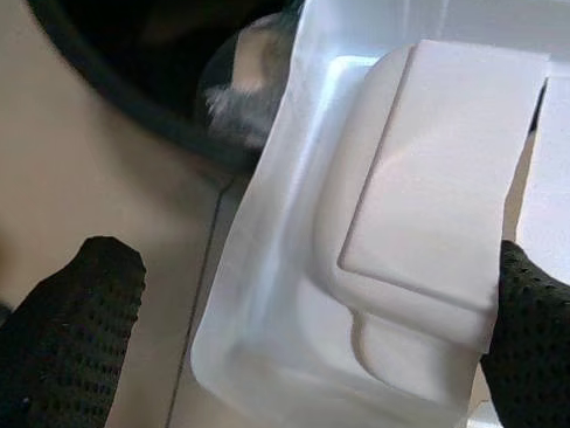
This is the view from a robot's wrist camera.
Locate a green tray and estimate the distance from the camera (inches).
not in frame

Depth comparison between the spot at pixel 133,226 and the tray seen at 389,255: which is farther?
the spot at pixel 133,226

